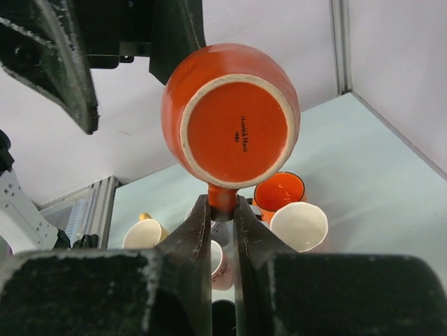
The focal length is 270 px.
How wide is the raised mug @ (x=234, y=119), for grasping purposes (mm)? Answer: approx. 48 mm
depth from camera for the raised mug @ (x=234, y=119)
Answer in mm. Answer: approx. 89 mm
